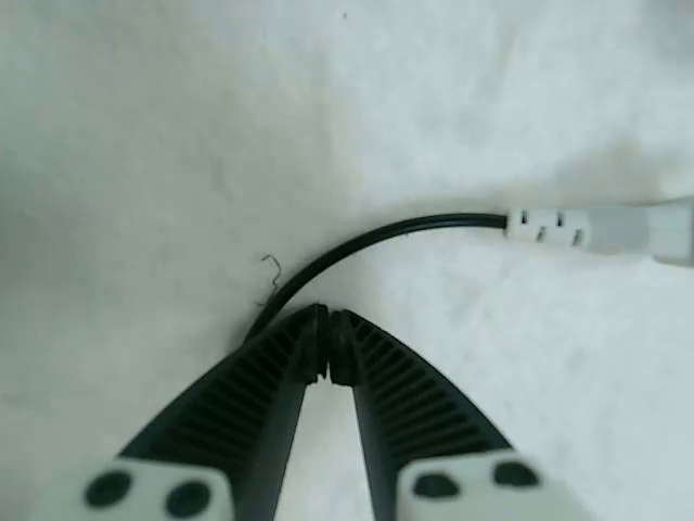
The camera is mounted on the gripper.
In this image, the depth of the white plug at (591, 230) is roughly 105 mm.
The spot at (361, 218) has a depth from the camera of 117 mm.
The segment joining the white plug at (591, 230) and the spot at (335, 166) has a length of 58 mm.
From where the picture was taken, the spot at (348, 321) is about 117 mm away.
